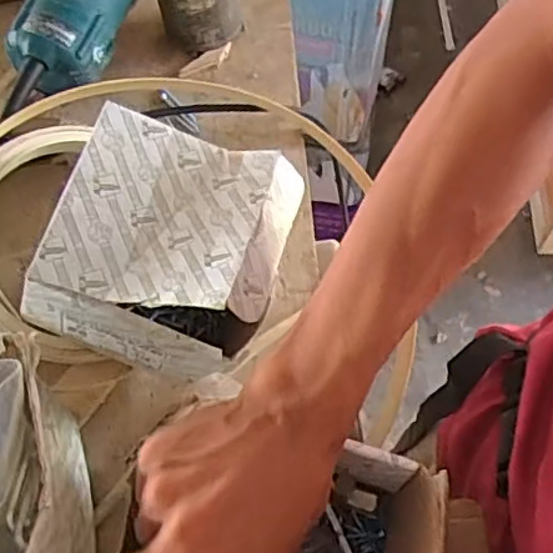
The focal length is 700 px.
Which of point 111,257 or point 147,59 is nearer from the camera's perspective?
point 111,257

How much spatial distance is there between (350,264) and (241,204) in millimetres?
88

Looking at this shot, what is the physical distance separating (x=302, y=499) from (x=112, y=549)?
0.569 ft

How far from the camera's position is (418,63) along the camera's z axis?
1.760 m

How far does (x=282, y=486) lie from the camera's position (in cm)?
33.1

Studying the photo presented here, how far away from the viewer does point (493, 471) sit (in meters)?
0.435

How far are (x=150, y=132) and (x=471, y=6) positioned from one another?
1.616 metres

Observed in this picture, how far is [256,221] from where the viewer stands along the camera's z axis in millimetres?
398

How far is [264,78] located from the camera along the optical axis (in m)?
0.638

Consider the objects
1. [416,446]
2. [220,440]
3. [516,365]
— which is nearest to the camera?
[220,440]

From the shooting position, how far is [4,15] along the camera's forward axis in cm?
67.5

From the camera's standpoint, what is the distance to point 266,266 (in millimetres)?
392

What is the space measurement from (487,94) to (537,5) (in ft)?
0.174

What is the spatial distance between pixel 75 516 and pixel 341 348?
0.585ft

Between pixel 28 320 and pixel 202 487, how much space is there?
0.625ft

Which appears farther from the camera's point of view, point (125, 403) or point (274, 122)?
point (274, 122)

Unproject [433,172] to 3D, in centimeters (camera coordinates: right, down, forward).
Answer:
(7.7, -5.1, 33.8)

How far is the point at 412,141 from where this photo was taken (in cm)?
35.0

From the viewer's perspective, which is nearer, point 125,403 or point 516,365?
point 516,365

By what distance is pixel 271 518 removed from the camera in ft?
1.062

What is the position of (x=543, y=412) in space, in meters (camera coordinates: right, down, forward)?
(0.143, 0.072, 0.375)

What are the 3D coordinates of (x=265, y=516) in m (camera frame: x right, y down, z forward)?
(-0.005, 0.108, 0.323)

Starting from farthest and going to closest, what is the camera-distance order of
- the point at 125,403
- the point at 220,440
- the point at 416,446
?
the point at 416,446, the point at 125,403, the point at 220,440
